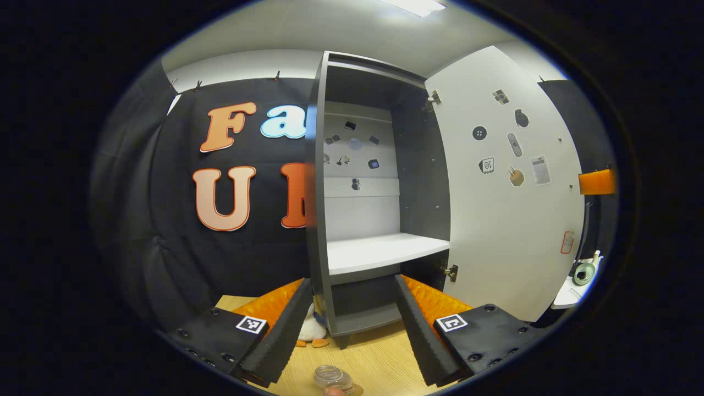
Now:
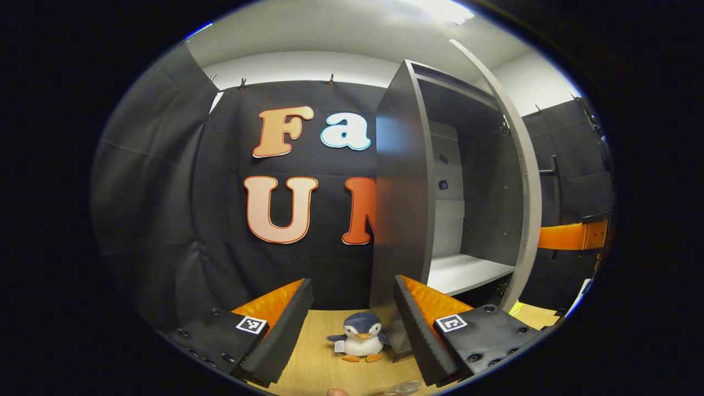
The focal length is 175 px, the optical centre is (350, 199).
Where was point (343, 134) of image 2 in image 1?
[281, 125]
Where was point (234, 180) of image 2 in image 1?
[185, 174]
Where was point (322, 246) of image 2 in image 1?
[262, 231]
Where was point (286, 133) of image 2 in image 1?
[230, 128]
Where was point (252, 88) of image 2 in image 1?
[206, 89]
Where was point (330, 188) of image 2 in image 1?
[268, 175]
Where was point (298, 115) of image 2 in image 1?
[242, 111]
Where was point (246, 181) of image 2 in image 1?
[194, 175]
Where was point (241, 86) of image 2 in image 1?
[196, 88]
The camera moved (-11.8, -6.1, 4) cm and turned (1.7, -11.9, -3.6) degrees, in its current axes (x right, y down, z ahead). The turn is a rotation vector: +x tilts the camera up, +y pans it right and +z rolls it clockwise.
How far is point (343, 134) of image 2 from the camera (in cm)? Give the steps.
In image 1: (281, 125)
Lens distortion: too large to triangulate
Depth ≈ 77.0 cm
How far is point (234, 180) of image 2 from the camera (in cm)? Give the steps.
In image 1: (185, 174)
Lens distortion: too large to triangulate
Depth ≈ 68.2 cm
